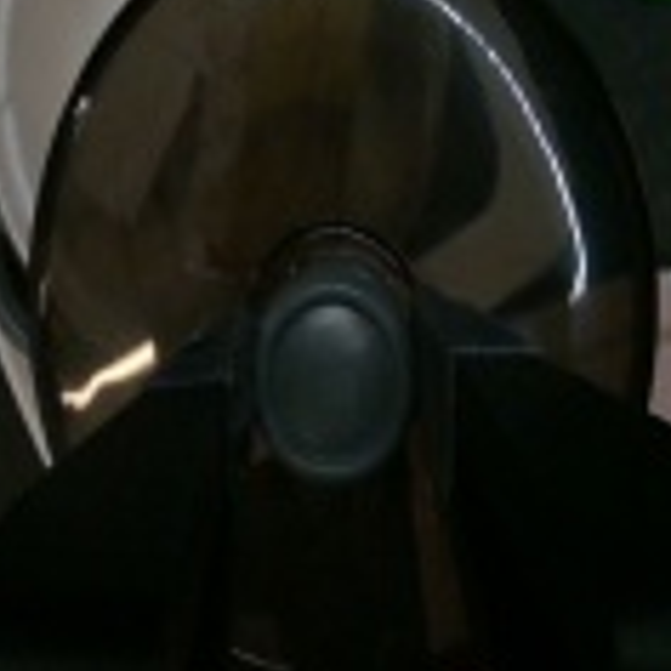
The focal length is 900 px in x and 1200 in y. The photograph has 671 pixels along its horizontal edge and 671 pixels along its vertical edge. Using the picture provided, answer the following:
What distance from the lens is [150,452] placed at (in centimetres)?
9.6

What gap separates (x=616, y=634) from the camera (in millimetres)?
76

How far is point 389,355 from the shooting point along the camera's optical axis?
0.12 meters

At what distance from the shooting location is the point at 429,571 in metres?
0.14

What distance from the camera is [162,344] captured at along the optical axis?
5.60 inches

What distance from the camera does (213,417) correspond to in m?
0.10

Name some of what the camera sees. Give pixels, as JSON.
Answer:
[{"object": "dark round glass pot lid", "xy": [338, 309]}]

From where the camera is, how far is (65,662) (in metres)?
0.07

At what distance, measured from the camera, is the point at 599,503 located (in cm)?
8.6

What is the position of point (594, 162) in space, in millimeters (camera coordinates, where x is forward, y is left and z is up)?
(140, -40, 20)
